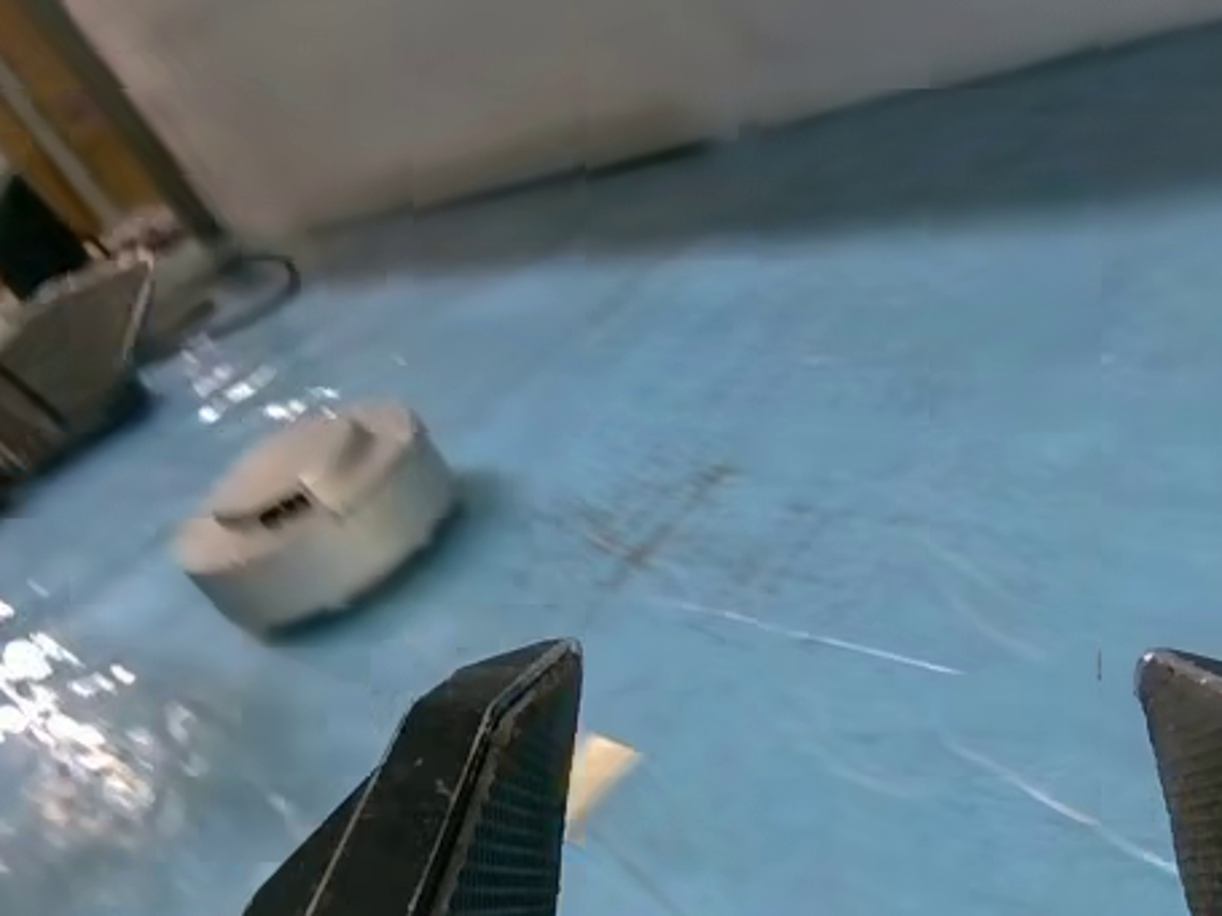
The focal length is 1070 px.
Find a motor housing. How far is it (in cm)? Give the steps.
Position in the image: (315, 514)
Edge pixels: (202, 587), (434, 441)
Span in pixels = sqrt((434 - 202)^2 + (587 - 441)^2) = 274 px
Physical span ≈ 8.4 cm
Distance from the camera = focal length * physical span / span in pixels = 1070 * 8.4 / 274 = 32.8 cm
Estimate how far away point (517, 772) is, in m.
0.080
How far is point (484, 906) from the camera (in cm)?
7.2
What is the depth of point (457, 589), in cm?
31.9
